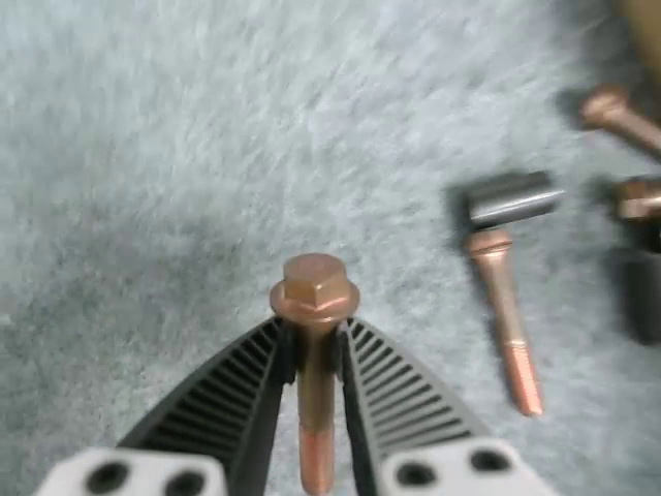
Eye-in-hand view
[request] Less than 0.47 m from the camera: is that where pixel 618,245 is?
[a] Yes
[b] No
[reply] a
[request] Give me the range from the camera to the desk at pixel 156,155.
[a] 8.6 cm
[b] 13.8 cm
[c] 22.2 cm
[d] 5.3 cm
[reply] c
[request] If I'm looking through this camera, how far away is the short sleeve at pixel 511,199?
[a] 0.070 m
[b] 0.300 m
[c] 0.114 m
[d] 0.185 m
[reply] d
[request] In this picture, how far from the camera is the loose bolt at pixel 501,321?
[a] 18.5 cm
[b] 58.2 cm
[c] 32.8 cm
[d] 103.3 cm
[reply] a
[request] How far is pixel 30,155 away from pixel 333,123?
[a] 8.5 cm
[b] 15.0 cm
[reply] b
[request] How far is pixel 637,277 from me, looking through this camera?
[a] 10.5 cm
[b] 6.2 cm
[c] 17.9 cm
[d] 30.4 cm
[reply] c
